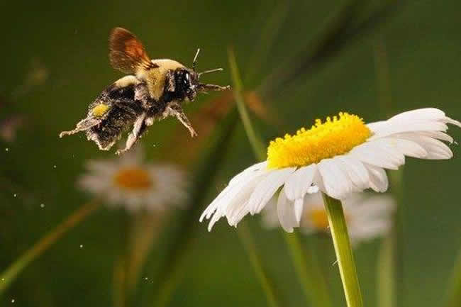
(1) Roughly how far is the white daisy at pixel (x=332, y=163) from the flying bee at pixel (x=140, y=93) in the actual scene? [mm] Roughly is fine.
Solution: 33 mm.
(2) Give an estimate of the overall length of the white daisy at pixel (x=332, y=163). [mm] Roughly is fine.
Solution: 35 mm.
